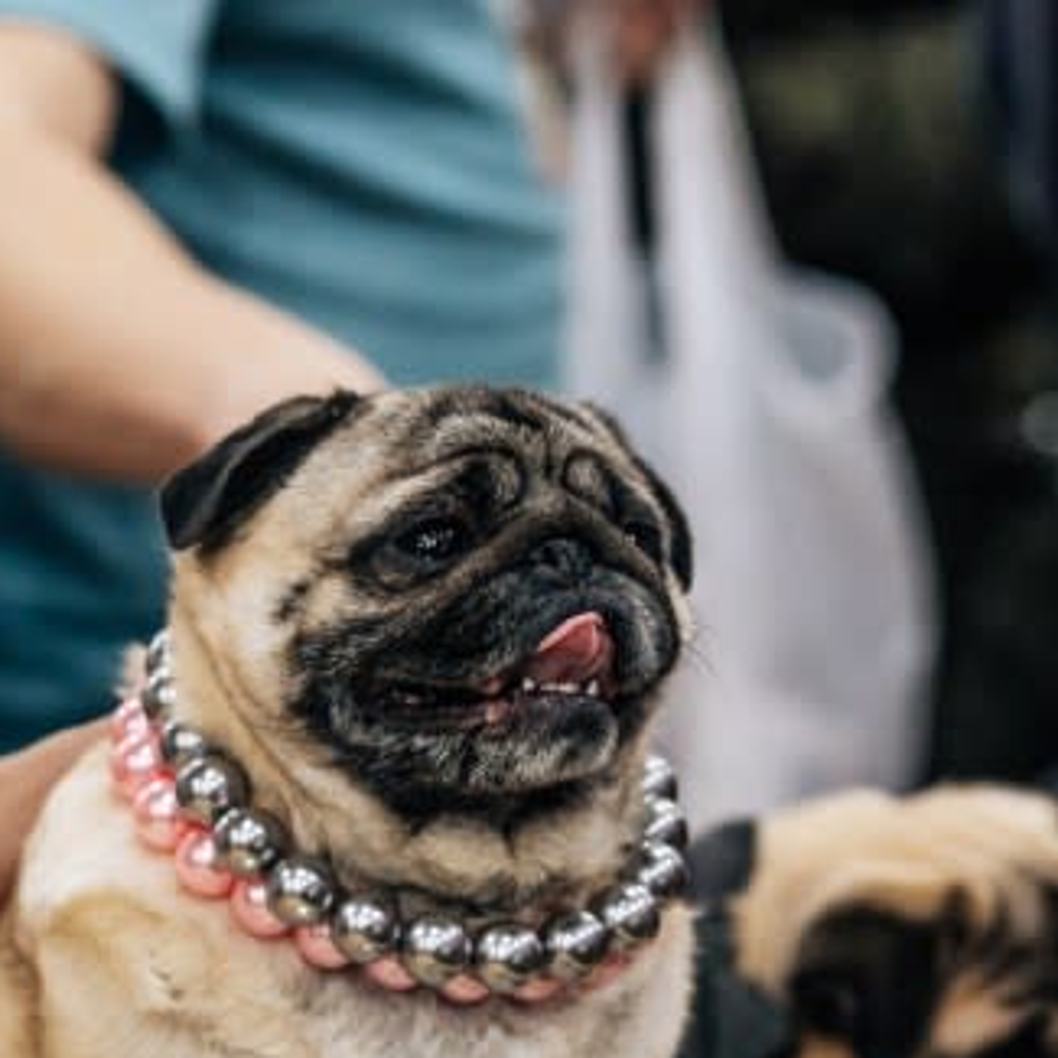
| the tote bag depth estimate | 3.51 meters |
